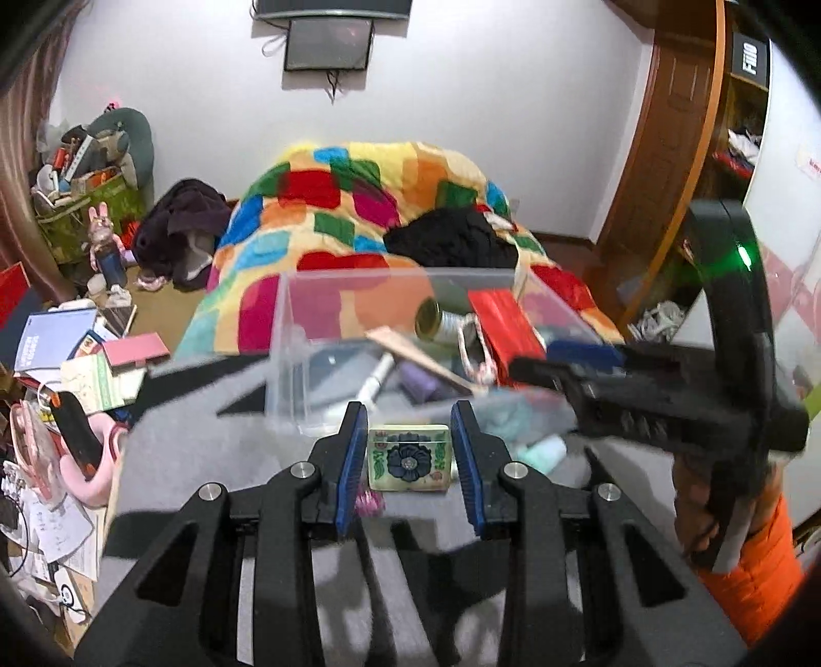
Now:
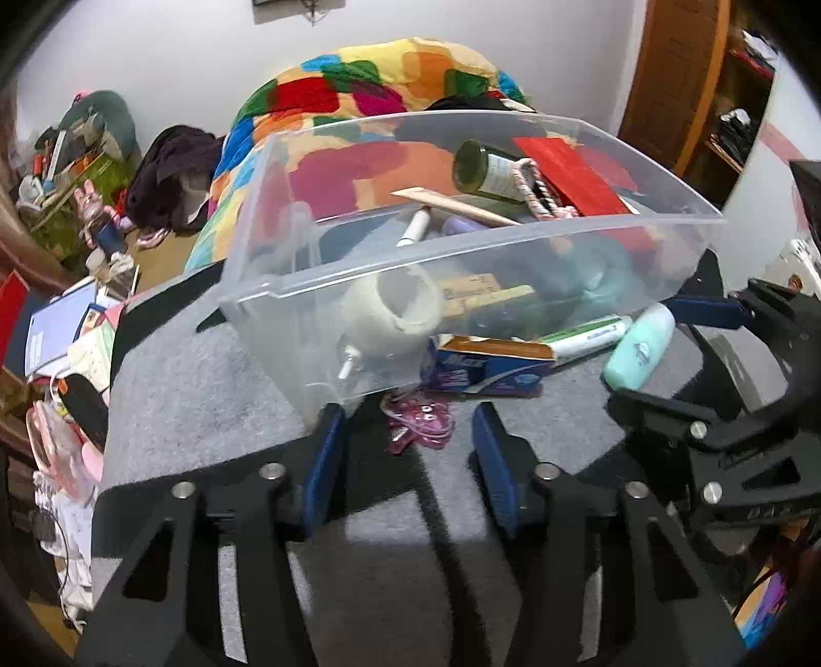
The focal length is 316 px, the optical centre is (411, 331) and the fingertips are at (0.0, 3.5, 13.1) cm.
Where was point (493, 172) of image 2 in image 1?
[444, 327]
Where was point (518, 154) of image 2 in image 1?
[467, 309]
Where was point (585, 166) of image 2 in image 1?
[522, 317]
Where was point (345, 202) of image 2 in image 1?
[331, 329]
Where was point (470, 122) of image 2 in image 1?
[434, 278]
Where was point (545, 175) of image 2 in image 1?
[484, 329]
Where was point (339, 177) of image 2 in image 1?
[329, 305]
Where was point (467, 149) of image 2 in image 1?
[427, 304]
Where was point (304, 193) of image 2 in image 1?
[301, 317]
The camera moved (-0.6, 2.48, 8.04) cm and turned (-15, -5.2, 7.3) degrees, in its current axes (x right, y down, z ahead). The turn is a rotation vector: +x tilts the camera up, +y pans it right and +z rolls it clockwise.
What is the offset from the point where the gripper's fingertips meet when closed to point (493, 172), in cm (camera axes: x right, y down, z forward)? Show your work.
Match in image 1: (444, 327)
Lens distortion: too large to triangulate
Estimated depth ≈ 18.2 cm
Right of the camera ≈ 5.4 cm
Down from the camera ≈ -10.3 cm
From the fingertips = (right, down, depth) − fingertips = (5.4, -10.3, 18.2) − (0.0, 3.5, 13.1) = (5.4, -13.8, 5.1) cm
Between the fingers? no
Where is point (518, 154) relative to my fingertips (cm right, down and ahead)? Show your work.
Match in image 1: (467, 309)
Lens distortion: too large to triangulate
Estimated depth ≈ 19.7 cm
Right of the camera ≈ 7.9 cm
Down from the camera ≈ -13.0 cm
From the fingertips = (right, down, depth) − fingertips = (7.9, -13.0, 19.7) − (0.0, 3.5, 13.1) = (7.9, -16.5, 6.6) cm
Between the fingers? no
